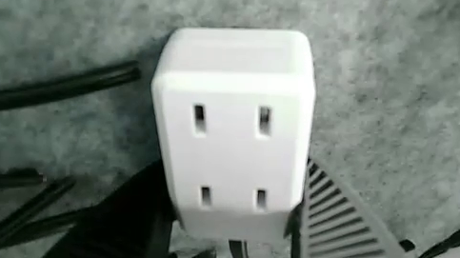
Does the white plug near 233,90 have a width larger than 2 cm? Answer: Yes.
